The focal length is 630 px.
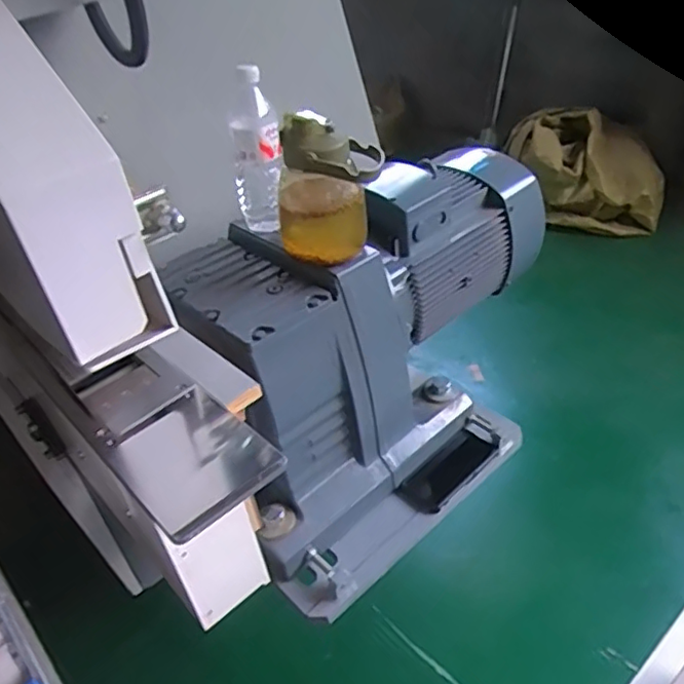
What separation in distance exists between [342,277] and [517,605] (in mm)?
1002

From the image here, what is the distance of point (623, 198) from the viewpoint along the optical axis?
8.790ft

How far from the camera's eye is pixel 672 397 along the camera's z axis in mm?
1836

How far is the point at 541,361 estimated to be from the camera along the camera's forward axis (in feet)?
6.573

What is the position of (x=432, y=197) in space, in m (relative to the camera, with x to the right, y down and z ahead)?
(0.146, -0.231, 1.012)

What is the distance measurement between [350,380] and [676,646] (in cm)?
49.7

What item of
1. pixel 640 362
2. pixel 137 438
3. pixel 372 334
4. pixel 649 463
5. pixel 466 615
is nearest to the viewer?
pixel 137 438

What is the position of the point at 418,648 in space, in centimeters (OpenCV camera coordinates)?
(16.7, 67.1, 138.2)

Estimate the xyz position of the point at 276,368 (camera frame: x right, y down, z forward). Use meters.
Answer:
(-0.084, 0.034, 0.809)

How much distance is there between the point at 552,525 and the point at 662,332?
972 millimetres

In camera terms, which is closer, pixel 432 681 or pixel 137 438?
pixel 137 438

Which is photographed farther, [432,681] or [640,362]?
[640,362]

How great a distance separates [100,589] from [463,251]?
1081 millimetres

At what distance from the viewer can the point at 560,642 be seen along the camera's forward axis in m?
1.364

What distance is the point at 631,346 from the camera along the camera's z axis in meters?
2.023

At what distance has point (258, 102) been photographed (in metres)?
0.876

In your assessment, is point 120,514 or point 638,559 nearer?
point 120,514

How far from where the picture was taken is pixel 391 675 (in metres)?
1.313

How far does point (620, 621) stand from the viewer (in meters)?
1.365

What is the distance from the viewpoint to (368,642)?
1.352 meters

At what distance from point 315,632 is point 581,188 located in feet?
7.140

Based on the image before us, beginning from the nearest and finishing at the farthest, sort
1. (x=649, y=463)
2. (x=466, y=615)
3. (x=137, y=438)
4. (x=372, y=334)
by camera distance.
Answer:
(x=137, y=438), (x=372, y=334), (x=466, y=615), (x=649, y=463)

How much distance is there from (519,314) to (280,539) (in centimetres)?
141.9
